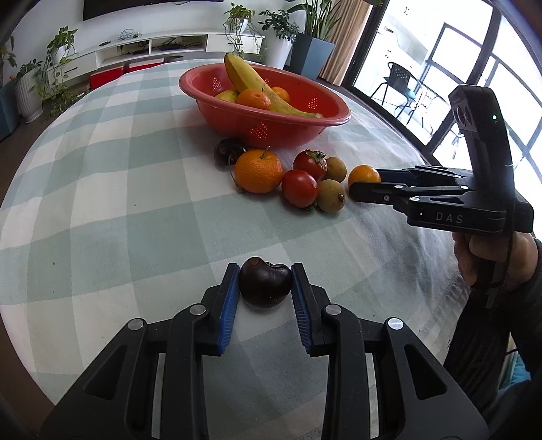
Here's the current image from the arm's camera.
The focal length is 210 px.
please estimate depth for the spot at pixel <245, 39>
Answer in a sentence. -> From where the picture was taken, the spot at pixel <245, 39> is about 1371 millimetres away.
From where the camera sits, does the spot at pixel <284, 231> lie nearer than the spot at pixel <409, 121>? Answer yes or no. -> Yes.
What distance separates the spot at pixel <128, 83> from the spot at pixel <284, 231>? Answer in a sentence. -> Between the spot at pixel <128, 83> and the spot at pixel <284, 231>, the distance is 408 millimetres.
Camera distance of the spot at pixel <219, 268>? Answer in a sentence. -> In this image, the depth of the spot at pixel <219, 268> is roughly 135 millimetres.
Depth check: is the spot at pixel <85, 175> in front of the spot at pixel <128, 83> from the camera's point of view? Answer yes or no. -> Yes.
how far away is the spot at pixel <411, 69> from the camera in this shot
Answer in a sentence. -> The picture puts the spot at pixel <411, 69> at a depth of 2034 millimetres.
